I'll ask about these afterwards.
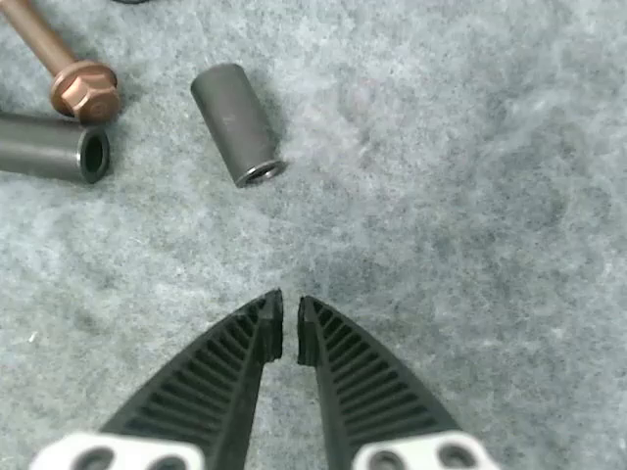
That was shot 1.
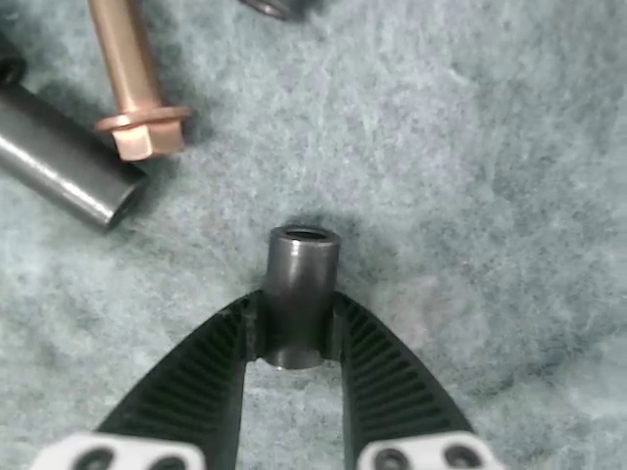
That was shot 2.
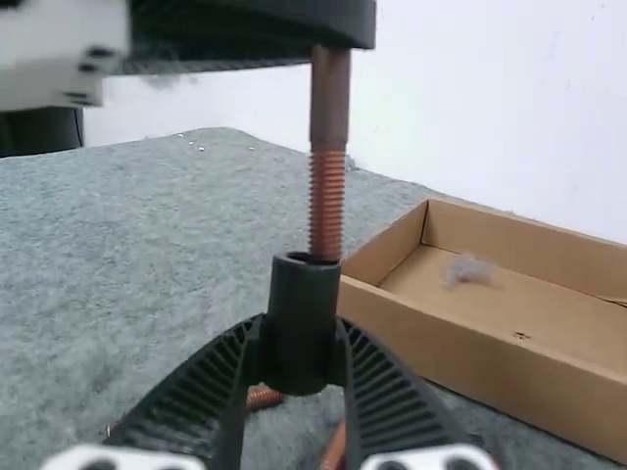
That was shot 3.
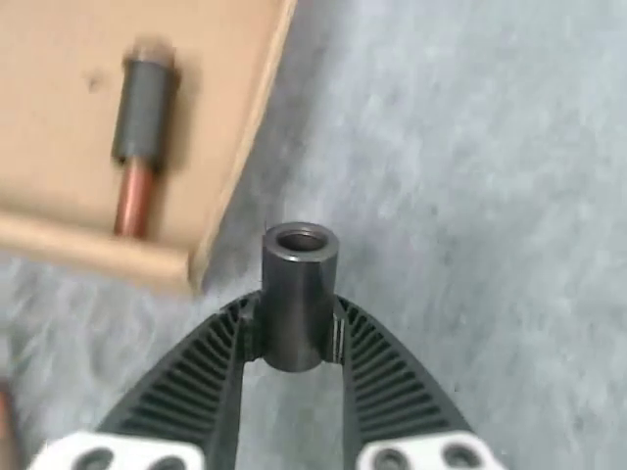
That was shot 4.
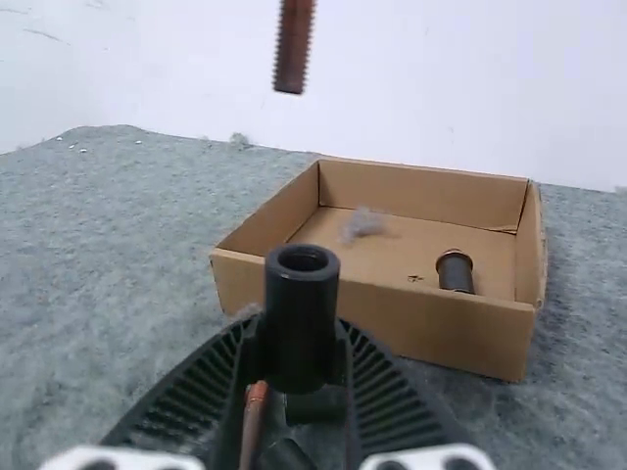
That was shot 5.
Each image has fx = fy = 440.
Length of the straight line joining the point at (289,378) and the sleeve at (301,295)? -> 0.025m
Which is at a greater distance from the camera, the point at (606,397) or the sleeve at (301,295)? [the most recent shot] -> The point at (606,397)
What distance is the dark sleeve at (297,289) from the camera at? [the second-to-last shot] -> 0.102m
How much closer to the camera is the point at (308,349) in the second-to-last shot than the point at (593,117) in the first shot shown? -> 0.035m
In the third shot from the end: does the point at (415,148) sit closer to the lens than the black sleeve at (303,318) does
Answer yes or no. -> No
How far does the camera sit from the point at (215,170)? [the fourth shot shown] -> 0.175m
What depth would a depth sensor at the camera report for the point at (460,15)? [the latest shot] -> 0.361m
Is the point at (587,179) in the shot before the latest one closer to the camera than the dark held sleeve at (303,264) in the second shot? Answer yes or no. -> No
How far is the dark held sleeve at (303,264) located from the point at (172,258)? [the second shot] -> 0.038m
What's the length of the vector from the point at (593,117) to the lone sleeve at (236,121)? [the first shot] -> 0.116m
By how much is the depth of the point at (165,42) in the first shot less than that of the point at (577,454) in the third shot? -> 0.042m
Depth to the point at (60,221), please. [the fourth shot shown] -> 0.158m
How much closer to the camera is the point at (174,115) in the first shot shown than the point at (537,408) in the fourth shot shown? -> 0.028m
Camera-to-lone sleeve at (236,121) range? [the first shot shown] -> 0.125m
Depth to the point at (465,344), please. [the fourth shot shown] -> 0.174m
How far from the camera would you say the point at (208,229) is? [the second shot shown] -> 0.116m
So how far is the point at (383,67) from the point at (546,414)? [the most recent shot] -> 0.328m
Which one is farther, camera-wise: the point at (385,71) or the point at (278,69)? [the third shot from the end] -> The point at (278,69)
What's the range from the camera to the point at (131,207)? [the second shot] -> 0.113m
